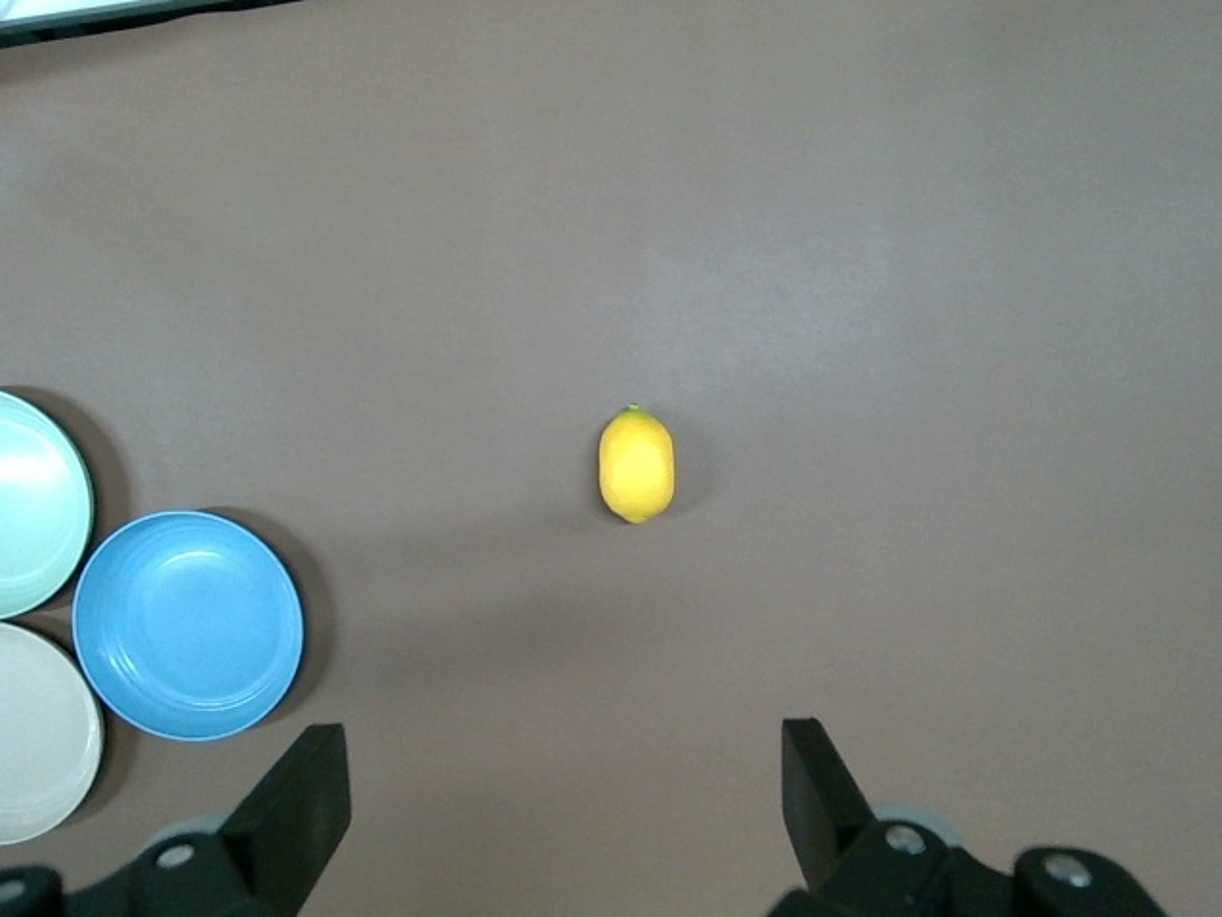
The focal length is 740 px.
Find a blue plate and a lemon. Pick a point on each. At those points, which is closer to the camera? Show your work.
Blue plate: at (188, 631), depth ≈ 62.6 cm
Lemon: at (634, 447), depth ≈ 56.0 cm
Compare the depths: 56.0 < 62.6
Answer: lemon
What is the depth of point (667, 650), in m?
0.628
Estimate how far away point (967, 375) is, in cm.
60.0
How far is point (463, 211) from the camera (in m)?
0.605
